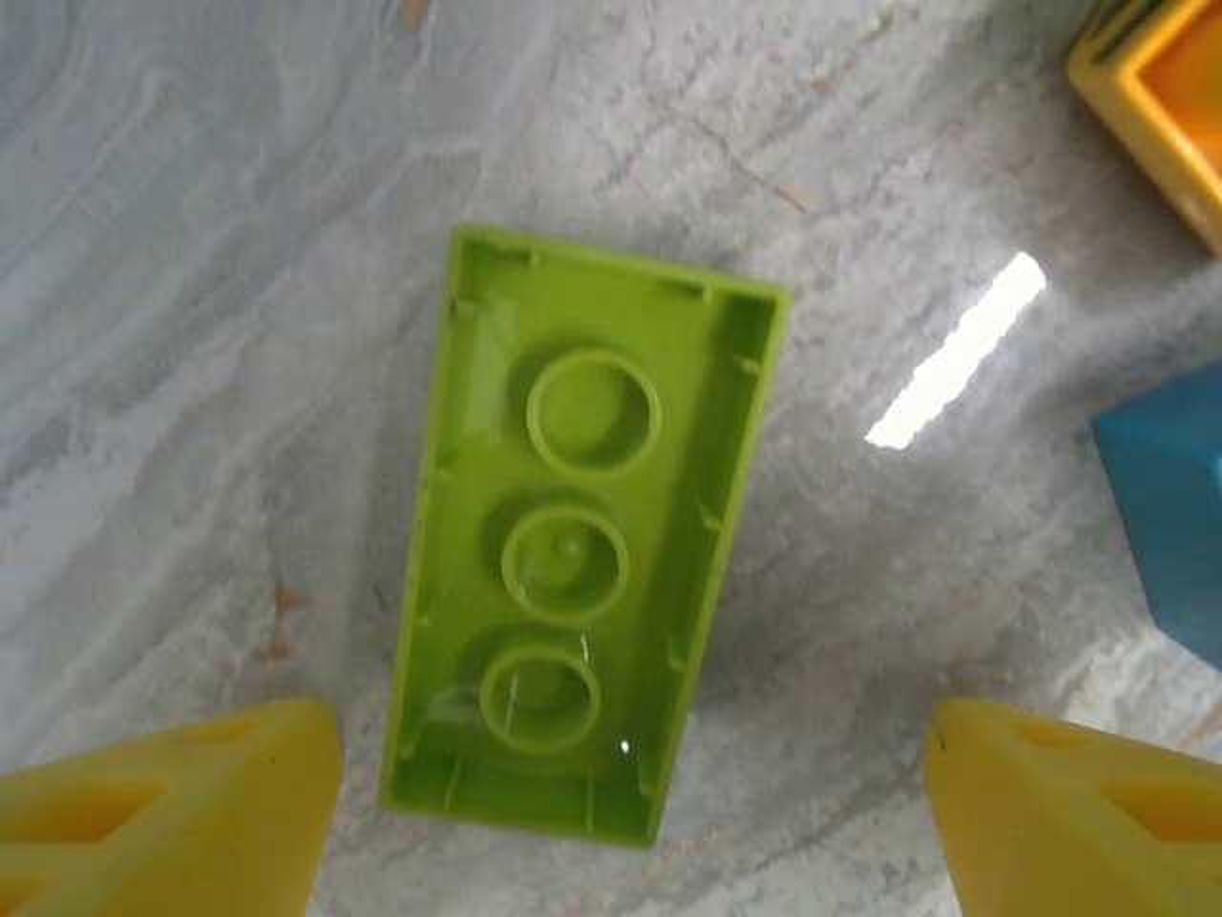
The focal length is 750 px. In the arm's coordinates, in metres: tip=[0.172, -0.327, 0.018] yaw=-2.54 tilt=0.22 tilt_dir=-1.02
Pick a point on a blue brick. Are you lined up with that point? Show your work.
Blue brick: pixel (1169, 516)
Going straight down, the gripper lands at: (630, 741)
Offset right in the picture ≈ 0.058 m
Offset up in the picture ≈ 0.030 m
Picture right, in the arm's axes = (cos(yaw), sin(yaw)) = (cos(-2.54), sin(-2.54)) = (-0.824, -0.566)
Picture up, in the arm's axes = (-sin(yaw), cos(yaw)) = (0.566, -0.824)
Move = offset right × picture right + offset up × picture up = 0.058 × (-0.824, -0.566) + 0.030 × (0.566, -0.824) = (-0.031, -0.058) m
New position = tip + move = (0.172, -0.327) + (-0.031, -0.058) = (0.141, -0.385) m
Length of the move = √((-0.031)² + (-0.058)²) = 0.066 m
Lined up (within 0.02 m)? 0.066 ≥ 0.02, so no
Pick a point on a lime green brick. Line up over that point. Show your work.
Lime green brick: pixel (583, 574)
Going straight down, the gripper lands at: (630, 741)
Offset right in the picture ≈ -0.005 m
Offset up in the picture ≈ 0.024 m
Picture right, in the arm's axes = (cos(yaw), sin(yaw)) = (cos(-2.54), sin(-2.54)) = (-0.824, -0.566)
Picture up, in the arm's axes = (-sin(yaw), cos(yaw)) = (0.566, -0.824)
Move = offset right × picture right + offset up × picture up = -0.005 × (-0.824, -0.566) + 0.024 × (0.566, -0.824) = (0.018, -0.017) m
New position = tip + move = (0.172, -0.327) + (0.018, -0.017) = (0.190, -0.344) m
Length of the move = √(0.018² + (-0.017)²) = 0.025 m
Lined up already (within 0.02 m)? 0.025 ≥ 0.02, so no
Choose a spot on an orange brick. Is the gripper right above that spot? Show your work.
Orange brick: pixel (1165, 96)
Going straight down, the gripper lands at: (630, 741)
Offset right in the picture ≈ 0.047 m
Offset up in the picture ≈ 0.071 m
Picture right, in the arm's axes = (cos(yaw), sin(yaw)) = (cos(-2.54), sin(-2.54)) = (-0.824, -0.566)
Picture up, in the arm's axes = (-sin(yaw), cos(yaw)) = (0.566, -0.824)
Move = offset right × picture right + offset up × picture up = 0.047 × (-0.824, -0.566) + 0.071 × (0.566, -0.824) = (0.001, -0.085) m
New position = tip + move = (0.172, -0.327) + (0.001, -0.085) = (0.173, -0.412) m
Length of the move = √(0.001² + (-0.085)²) = 0.085 m
Lined up (within 0.02 m)? 0.085 ≥ 0.02, so no
